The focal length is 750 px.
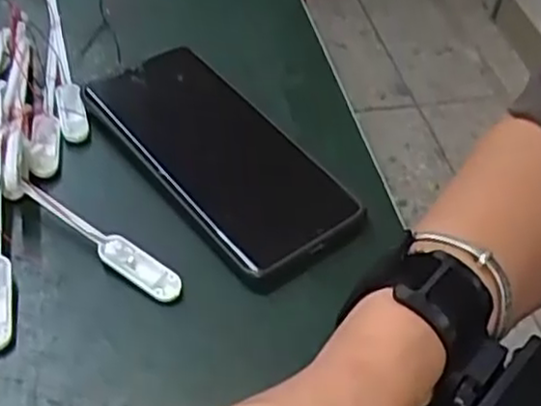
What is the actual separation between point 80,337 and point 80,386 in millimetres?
23

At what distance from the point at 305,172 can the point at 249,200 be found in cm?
3.7

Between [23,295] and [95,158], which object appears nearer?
[23,295]

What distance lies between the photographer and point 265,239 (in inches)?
14.55

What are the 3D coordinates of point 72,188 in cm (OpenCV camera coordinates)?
(-10.1, -0.7, 38.5)

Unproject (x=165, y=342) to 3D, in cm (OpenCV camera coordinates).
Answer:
(-4.7, 6.2, 33.5)

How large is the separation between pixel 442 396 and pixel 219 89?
0.741 ft

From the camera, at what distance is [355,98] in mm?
1528

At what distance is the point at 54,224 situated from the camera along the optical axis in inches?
14.62

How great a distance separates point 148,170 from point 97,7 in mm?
158

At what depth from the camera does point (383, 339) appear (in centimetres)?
26.4

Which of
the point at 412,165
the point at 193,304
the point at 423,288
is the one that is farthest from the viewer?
the point at 412,165

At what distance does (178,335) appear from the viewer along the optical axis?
0.34 meters

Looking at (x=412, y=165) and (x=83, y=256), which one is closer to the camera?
(x=83, y=256)

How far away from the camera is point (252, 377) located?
32.5 cm

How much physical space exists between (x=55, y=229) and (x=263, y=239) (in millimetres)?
102

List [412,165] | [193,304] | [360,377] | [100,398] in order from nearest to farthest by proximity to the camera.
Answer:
[360,377]
[100,398]
[193,304]
[412,165]

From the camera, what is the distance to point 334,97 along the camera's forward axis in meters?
0.45

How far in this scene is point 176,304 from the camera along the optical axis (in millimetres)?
346

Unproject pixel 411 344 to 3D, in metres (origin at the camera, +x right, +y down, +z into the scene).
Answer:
(0.050, 0.050, 0.266)

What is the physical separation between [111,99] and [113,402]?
17.8cm

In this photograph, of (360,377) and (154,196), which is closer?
(360,377)

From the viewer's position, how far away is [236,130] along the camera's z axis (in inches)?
16.47
